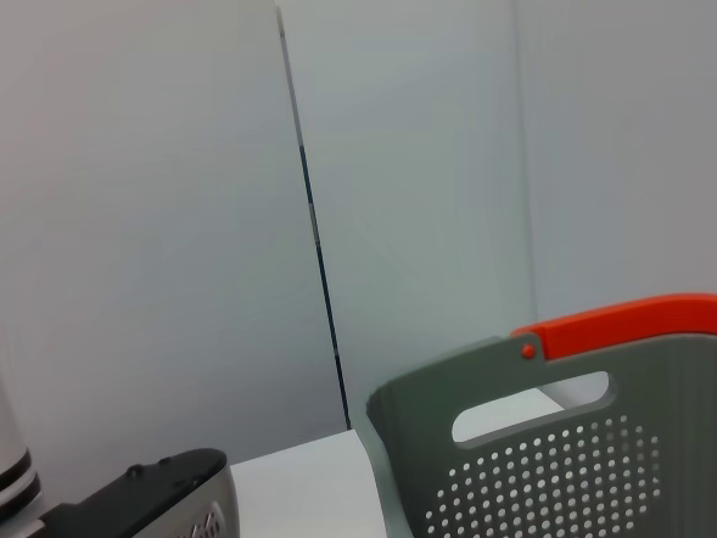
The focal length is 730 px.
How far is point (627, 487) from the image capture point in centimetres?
50.6

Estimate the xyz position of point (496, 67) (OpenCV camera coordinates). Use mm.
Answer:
(136, -200, 735)

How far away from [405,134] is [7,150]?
0.365 meters

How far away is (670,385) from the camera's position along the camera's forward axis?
0.489m

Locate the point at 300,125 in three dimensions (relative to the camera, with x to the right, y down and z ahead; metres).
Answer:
(-0.056, -0.138, 0.710)

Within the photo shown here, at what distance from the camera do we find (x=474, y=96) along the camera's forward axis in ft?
2.427

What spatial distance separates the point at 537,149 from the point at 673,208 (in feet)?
0.612

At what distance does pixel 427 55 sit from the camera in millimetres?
716

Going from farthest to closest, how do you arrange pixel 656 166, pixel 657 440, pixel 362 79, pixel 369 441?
pixel 362 79, pixel 656 166, pixel 657 440, pixel 369 441

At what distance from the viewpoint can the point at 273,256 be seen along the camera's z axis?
2.448 ft

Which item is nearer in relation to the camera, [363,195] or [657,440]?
[657,440]

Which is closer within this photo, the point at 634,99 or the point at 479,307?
the point at 634,99

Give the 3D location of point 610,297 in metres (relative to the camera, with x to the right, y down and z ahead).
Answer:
(0.234, 0.027, 0.689)

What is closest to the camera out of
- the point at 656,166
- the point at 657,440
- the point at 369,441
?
the point at 369,441

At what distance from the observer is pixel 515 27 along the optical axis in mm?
719

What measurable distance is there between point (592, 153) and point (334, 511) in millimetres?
385

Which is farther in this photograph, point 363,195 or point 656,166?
point 363,195

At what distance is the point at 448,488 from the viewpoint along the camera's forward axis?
18.15 inches

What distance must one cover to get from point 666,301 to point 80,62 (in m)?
0.512

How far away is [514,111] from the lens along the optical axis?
75.3 centimetres

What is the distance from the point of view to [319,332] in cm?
78.4

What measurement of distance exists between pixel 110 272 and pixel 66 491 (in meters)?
0.239

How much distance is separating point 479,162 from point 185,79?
30.2cm
